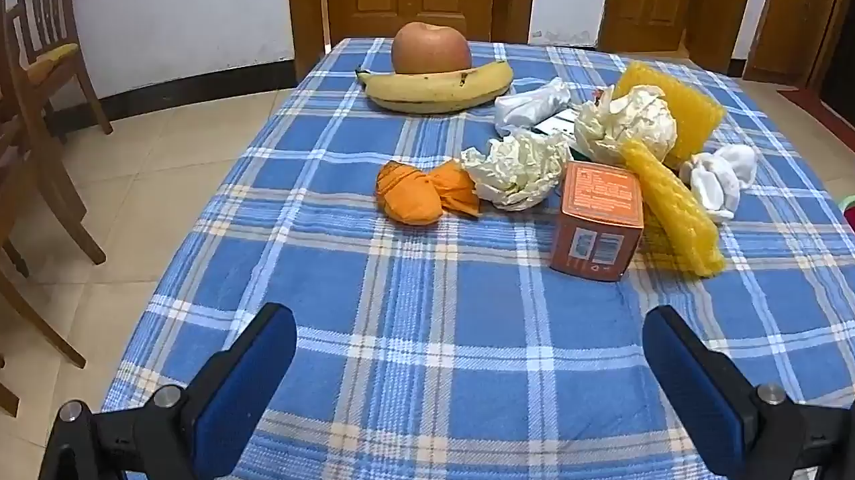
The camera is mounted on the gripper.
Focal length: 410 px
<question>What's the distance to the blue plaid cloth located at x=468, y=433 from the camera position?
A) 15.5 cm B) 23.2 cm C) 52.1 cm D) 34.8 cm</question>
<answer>A) 15.5 cm</answer>
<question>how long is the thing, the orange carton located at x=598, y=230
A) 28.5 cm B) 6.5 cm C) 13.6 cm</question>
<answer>B) 6.5 cm</answer>
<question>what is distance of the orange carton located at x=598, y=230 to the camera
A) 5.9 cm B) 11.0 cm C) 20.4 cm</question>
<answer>C) 20.4 cm</answer>
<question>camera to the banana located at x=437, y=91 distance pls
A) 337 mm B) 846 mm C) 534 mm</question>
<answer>A) 337 mm</answer>
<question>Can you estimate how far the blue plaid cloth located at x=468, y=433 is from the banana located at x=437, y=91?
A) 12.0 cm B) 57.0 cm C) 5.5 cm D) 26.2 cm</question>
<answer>D) 26.2 cm</answer>
